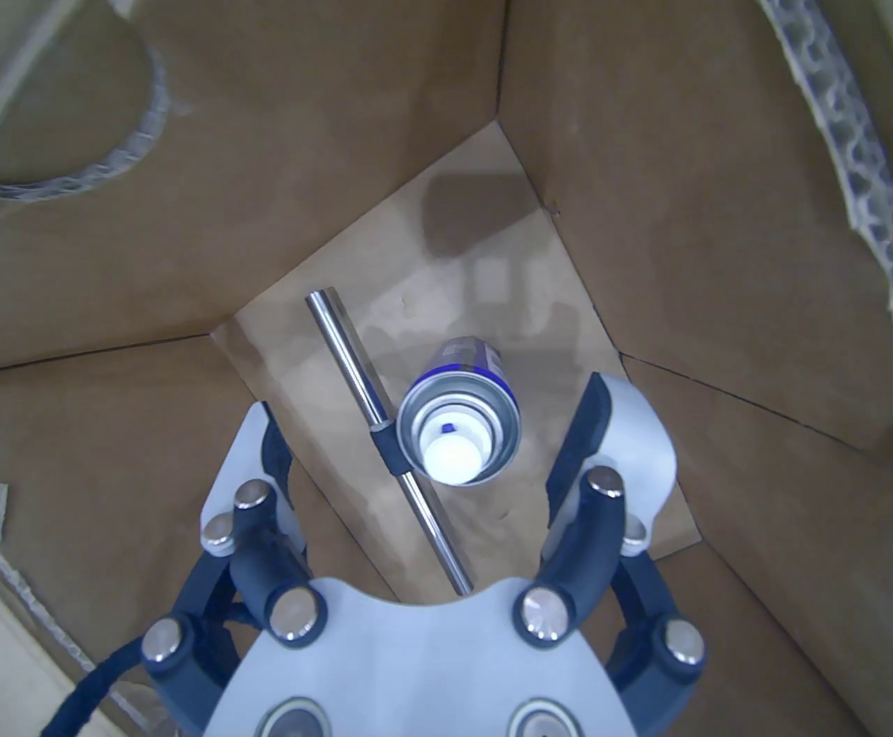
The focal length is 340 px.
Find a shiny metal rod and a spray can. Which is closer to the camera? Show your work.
Shiny metal rod: at (333, 321), depth: about 20.0 cm
Spray can: at (457, 418), depth: about 10.4 cm
Compare the depths: 10.4 < 20.0
Closer to the camera: spray can
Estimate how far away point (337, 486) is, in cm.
24.6
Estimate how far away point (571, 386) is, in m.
0.20
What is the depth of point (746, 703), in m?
0.13
